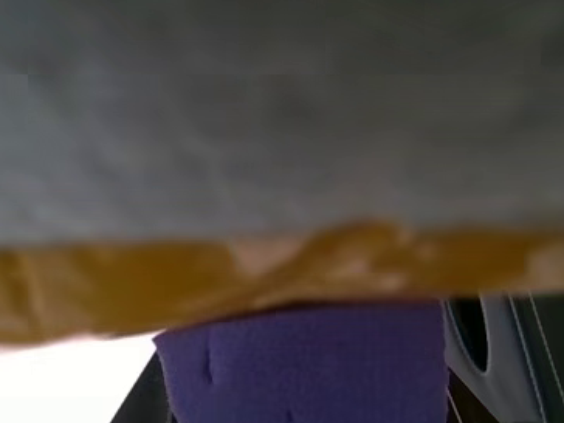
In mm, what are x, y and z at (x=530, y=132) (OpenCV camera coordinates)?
(16, -5, 42)

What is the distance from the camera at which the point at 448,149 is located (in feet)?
0.14

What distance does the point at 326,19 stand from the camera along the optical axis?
39mm

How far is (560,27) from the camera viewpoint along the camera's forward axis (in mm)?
39

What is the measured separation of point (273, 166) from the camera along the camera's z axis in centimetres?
4.5

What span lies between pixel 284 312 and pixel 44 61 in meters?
0.03

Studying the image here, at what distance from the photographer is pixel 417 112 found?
1.65 inches

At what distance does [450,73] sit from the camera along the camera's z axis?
0.04 m

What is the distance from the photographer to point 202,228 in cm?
4.8

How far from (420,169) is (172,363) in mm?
28

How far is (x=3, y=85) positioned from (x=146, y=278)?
0.02m

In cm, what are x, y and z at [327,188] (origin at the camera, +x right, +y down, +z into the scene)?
(0.3, -0.2, 4.7)

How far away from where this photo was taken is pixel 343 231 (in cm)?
4.8

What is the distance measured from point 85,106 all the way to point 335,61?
17mm

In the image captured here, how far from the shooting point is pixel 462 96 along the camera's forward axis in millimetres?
41

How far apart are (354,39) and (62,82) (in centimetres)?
1.9

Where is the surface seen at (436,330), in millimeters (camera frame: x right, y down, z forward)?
(14, 11, 57)

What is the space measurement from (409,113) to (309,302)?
0.02m
